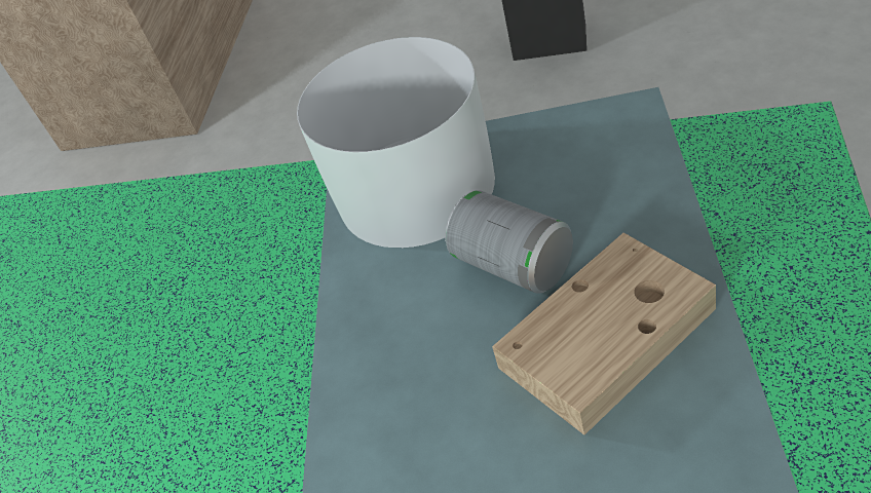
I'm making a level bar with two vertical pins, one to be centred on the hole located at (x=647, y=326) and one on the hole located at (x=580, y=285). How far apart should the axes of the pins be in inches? 3.1 in.
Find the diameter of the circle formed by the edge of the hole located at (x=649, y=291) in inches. 1.1 in.
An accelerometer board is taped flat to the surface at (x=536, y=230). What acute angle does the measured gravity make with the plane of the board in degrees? 87 degrees.
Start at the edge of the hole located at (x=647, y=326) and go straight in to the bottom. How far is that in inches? 0.7 in.
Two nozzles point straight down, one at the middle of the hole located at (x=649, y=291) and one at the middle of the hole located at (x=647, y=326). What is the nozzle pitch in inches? 1.6 in.
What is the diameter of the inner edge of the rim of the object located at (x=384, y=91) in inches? 7.5 in.
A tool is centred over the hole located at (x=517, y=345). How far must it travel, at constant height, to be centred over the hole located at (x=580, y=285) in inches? 3.4 in.
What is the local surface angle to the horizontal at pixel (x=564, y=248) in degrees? 90 degrees.
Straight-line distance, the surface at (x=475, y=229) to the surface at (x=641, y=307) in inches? 7.0 in.
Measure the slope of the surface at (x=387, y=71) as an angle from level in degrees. 89 degrees.
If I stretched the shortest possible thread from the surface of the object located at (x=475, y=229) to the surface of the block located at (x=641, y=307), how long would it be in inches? 0.8 in.
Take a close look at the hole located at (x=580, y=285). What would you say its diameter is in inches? 0.6 in.
